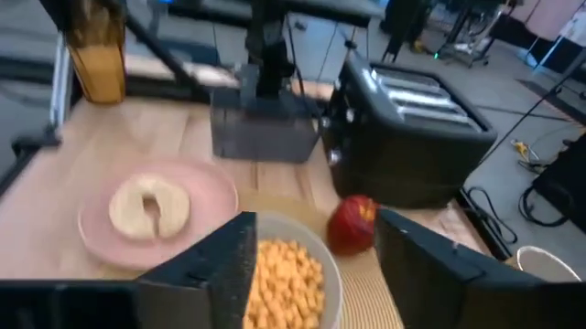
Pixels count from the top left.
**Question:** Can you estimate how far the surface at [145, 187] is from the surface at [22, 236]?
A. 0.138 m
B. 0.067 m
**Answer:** A. 0.138 m

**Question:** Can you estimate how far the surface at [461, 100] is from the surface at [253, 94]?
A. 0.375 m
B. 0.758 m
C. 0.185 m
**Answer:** A. 0.375 m

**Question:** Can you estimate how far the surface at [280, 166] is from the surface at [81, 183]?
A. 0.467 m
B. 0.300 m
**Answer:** B. 0.300 m

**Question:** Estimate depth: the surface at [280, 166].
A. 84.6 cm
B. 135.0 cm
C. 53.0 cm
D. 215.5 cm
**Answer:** C. 53.0 cm

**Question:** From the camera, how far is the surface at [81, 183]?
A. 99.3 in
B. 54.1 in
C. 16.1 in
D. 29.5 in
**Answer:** C. 16.1 in

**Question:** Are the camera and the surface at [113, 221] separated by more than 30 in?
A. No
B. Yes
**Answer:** A. No

